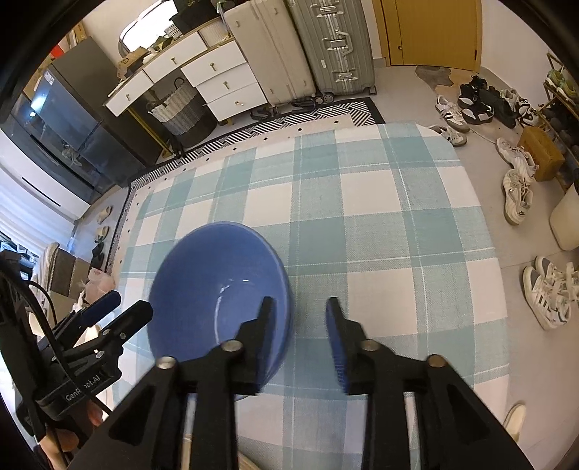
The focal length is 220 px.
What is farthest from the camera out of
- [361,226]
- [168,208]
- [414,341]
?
[168,208]

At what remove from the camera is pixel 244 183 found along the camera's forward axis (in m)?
0.384

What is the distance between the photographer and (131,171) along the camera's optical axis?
1.511 metres

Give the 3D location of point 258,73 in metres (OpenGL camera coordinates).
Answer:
(-0.242, 1.035, -0.978)

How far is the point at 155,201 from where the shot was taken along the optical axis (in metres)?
0.471

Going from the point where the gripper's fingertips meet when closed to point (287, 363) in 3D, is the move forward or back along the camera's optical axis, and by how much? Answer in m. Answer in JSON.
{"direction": "forward", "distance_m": 0.118}

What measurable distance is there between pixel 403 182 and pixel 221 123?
1600mm

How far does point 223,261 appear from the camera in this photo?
0.258m

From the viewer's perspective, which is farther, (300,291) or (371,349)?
(300,291)

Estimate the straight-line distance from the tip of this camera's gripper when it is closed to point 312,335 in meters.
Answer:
0.141

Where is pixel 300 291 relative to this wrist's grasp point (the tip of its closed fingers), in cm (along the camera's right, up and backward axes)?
(-0.1, -1.6, -14.9)

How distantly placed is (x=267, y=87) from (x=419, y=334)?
1430 millimetres

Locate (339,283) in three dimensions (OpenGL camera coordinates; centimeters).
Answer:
(4.9, -4.0, -26.8)

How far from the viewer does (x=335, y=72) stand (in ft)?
3.176

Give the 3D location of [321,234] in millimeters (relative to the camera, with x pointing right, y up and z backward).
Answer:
(28, 22, -300)

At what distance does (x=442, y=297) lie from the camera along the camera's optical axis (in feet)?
0.732

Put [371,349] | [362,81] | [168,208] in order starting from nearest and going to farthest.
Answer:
[371,349]
[168,208]
[362,81]

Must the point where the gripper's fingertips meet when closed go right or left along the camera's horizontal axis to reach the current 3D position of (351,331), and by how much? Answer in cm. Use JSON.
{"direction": "right", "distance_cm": 2.1}

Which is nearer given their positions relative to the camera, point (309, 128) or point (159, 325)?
point (159, 325)

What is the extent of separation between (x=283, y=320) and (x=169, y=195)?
0.457 m

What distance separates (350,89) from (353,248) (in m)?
1.285

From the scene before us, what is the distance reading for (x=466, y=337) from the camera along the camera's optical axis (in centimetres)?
19.5

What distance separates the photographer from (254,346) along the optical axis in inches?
3.16

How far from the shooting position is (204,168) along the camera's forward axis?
0.450 m

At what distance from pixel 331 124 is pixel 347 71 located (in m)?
0.378

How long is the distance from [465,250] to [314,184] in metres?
0.244

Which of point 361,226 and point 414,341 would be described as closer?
point 414,341
